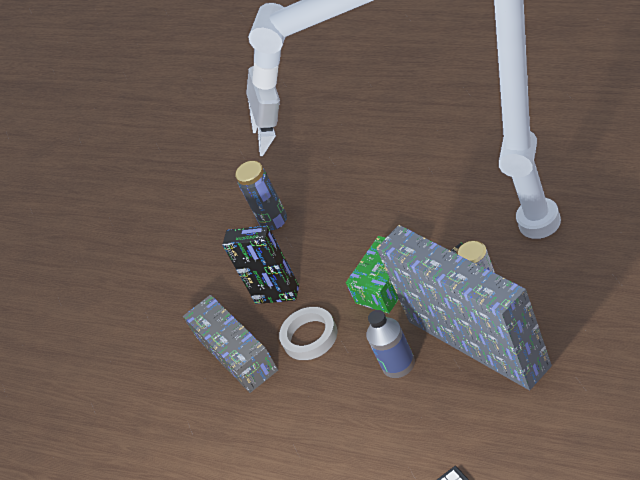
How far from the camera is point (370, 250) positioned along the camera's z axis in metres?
2.54

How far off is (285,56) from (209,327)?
0.85m

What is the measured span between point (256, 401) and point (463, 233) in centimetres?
50.5

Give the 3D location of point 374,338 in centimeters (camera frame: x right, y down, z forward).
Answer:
(9.3, 16.9, 233.5)

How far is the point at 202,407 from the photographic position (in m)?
2.50

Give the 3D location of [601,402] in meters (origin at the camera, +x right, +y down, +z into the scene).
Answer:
(0.460, 0.266, 2.227)

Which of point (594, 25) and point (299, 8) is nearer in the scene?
point (299, 8)

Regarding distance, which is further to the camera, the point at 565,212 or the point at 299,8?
the point at 565,212

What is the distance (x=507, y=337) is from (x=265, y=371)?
50.0cm

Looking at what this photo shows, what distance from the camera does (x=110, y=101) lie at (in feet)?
10.61

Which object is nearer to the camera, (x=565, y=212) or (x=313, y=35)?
(x=565, y=212)

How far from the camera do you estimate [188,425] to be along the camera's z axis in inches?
97.68

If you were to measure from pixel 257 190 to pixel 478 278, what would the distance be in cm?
61.5

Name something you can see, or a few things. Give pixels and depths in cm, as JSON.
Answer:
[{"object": "box", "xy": [261, 264], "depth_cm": 253.5}, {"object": "jar", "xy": [261, 195], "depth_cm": 267.8}]

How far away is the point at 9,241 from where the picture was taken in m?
3.00

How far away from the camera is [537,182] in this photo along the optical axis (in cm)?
243.5

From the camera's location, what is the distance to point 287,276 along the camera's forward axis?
257.2 centimetres

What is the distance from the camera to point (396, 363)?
2369 mm
